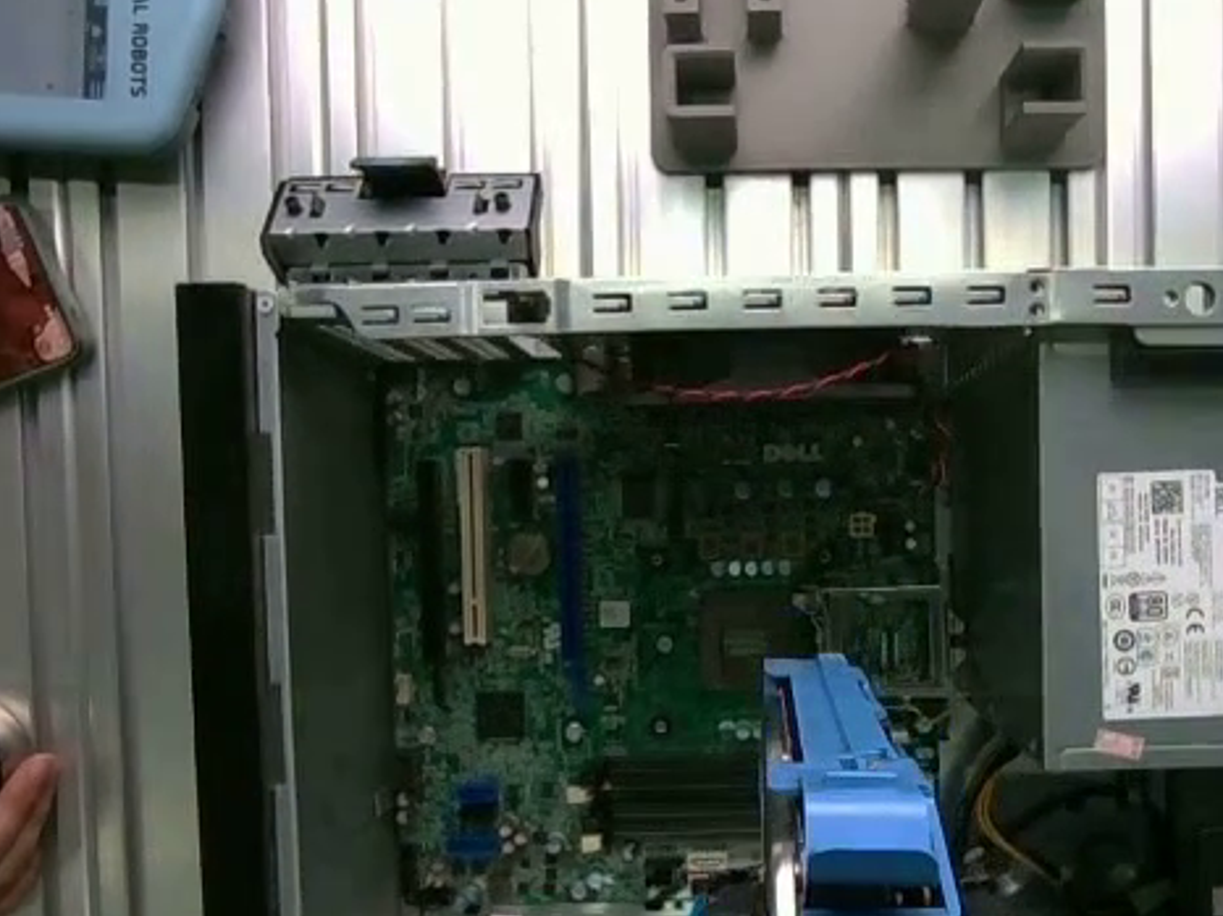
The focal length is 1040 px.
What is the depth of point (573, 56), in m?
0.47
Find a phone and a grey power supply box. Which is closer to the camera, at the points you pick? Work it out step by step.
Phone: pixel (1, 295), depth: about 45.7 cm
Grey power supply box: pixel (1166, 578), depth: about 32.4 cm
Depths: 32.4 < 45.7
Closer to the camera: grey power supply box
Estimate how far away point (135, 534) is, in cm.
47.5
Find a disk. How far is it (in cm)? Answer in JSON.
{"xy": [859, 880], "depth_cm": 13.8}
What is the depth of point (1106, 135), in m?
0.47
